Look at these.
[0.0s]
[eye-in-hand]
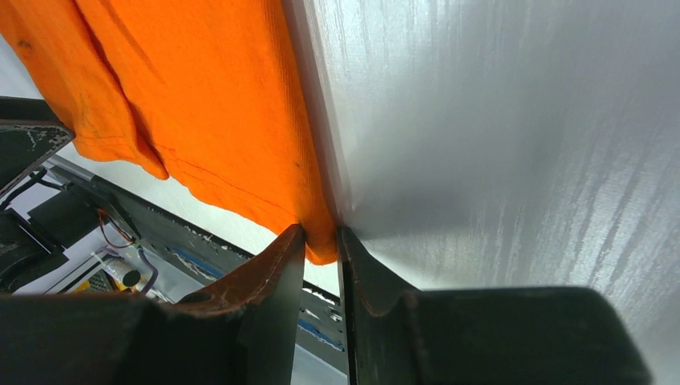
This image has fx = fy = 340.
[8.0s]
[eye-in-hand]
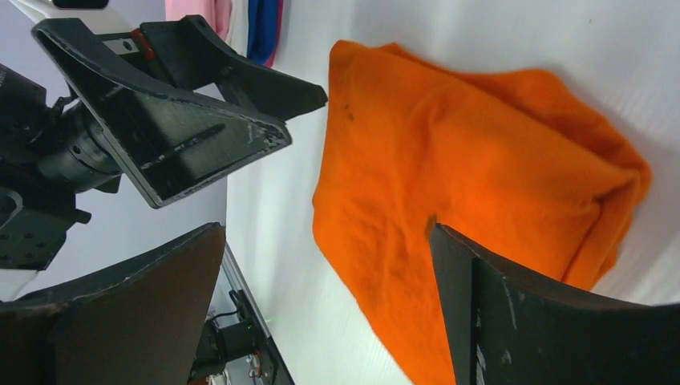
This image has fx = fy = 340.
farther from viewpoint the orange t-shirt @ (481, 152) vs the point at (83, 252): The point at (83, 252)
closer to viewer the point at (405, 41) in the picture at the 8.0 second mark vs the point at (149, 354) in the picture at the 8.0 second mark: The point at (149, 354) in the picture at the 8.0 second mark
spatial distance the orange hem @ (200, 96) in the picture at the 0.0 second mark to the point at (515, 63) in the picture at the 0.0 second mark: 4 inches
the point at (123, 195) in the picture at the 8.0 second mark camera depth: 28 inches
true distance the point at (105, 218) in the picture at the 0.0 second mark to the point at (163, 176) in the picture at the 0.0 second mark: 12 inches
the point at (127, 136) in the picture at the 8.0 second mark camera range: 7 inches
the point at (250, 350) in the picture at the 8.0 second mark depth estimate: 25 inches
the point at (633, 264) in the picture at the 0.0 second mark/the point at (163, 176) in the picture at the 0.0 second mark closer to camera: The point at (633, 264) in the picture at the 0.0 second mark
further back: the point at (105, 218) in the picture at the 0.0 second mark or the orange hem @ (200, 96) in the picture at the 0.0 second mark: The point at (105, 218) in the picture at the 0.0 second mark
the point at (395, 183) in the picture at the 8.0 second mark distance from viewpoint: 10 inches
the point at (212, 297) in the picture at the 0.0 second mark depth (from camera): 3 inches
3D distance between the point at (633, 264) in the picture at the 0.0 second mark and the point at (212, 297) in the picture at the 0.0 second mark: 4 inches
